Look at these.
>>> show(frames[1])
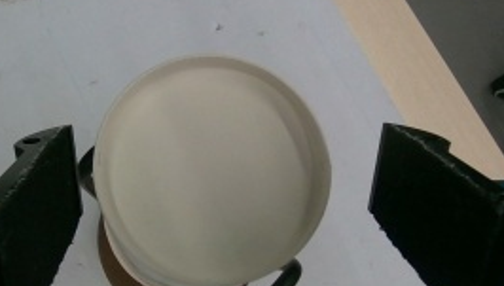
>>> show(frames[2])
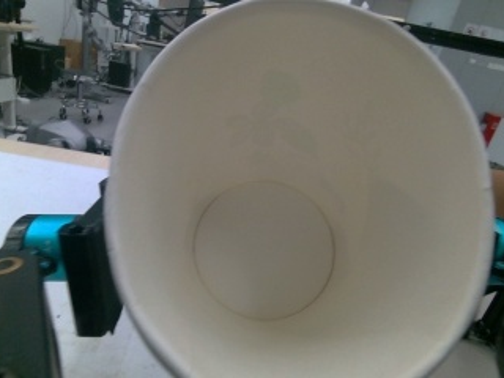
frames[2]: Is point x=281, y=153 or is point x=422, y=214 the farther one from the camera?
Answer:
Point x=281, y=153
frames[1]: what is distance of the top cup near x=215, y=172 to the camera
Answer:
10.3 centimetres
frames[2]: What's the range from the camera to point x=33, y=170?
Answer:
46.3 centimetres
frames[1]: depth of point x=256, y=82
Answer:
10.7 centimetres
